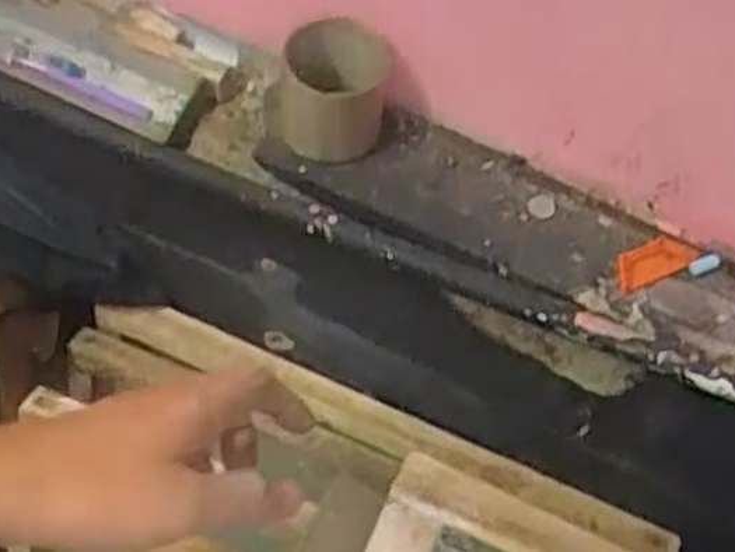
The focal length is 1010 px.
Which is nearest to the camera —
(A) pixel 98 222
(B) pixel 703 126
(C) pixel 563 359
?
(B) pixel 703 126

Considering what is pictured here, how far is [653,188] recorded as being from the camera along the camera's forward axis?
840mm

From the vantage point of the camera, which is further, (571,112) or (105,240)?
(105,240)

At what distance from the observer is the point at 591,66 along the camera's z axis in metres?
0.795

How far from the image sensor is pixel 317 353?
1062 millimetres

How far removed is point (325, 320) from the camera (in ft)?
3.407

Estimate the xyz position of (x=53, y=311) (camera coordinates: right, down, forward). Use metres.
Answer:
(-0.343, 0.039, 1.092)

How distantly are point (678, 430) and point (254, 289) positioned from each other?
0.439 m

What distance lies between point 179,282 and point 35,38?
0.291m

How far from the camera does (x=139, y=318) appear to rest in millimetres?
1118

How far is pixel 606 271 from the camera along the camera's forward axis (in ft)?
2.729

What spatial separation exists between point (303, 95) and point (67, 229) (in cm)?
36.9

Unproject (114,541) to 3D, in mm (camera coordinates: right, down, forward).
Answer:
(-97, 101, 381)

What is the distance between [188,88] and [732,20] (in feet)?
1.549

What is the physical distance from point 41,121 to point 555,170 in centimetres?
49.9

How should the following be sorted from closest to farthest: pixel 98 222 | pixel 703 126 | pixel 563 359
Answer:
pixel 703 126 < pixel 563 359 < pixel 98 222

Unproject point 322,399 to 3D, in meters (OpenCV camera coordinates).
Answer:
(-0.048, 0.133, 1.080)

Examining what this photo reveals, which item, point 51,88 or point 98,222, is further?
point 98,222

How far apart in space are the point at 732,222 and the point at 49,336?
68.0cm

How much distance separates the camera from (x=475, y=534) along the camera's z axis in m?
0.485

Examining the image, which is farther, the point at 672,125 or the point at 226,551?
the point at 226,551

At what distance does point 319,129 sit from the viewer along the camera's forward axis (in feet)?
2.797

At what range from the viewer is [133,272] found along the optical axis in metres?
1.088
